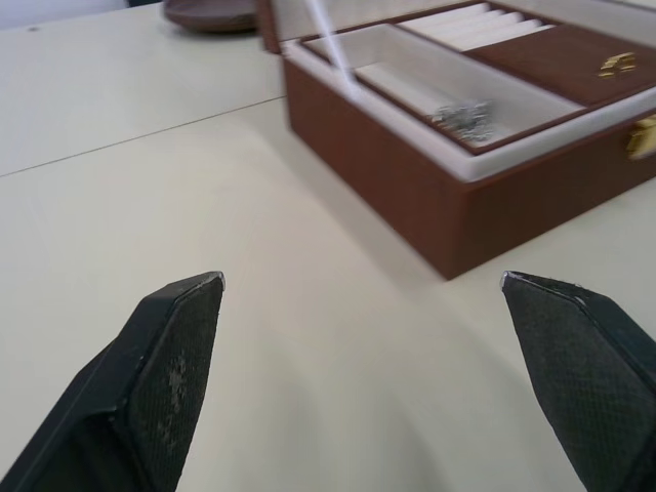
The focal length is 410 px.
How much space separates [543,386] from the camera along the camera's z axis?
0.08 meters

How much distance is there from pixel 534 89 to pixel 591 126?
1.28 inches

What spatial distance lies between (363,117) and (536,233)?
0.10 metres

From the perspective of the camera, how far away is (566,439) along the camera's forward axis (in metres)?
0.07

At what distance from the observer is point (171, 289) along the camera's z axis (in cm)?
8.2

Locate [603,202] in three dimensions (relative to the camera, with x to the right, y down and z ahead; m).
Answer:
(0.145, -0.022, 0.210)

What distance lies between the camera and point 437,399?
5.47 inches

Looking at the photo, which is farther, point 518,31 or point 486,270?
point 518,31

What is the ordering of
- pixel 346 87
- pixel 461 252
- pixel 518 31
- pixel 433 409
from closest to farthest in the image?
1. pixel 433 409
2. pixel 461 252
3. pixel 346 87
4. pixel 518 31

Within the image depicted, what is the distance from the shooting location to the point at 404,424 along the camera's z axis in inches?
5.25

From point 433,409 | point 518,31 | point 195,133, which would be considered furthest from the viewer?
point 195,133

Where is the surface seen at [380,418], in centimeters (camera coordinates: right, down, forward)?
(1.8, 5.9, 13.6)

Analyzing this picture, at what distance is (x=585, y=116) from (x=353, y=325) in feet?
0.42

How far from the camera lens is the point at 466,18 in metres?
0.27

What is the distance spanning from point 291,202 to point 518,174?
11.9 centimetres

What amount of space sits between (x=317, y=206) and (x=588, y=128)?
0.13 metres

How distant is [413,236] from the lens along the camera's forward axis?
19.1 centimetres

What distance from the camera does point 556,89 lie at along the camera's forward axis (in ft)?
0.59

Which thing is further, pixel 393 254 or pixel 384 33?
pixel 384 33

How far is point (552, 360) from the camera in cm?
7.9

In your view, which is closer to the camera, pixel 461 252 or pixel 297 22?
pixel 461 252

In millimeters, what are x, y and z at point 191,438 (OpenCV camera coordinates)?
(-26, 37, 77)
